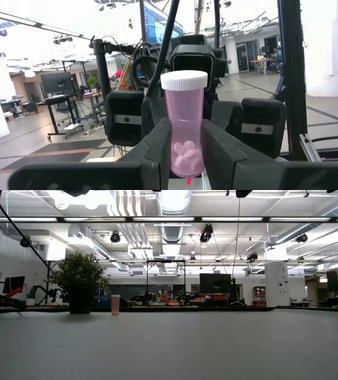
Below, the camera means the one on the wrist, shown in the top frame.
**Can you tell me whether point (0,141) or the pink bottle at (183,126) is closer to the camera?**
the pink bottle at (183,126)

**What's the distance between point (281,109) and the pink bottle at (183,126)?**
0.12 metres

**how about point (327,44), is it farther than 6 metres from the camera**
no

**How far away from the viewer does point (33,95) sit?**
4.99 metres

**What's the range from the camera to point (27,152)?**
3.24 metres

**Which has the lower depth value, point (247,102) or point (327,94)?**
point (247,102)

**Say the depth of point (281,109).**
0.16 metres

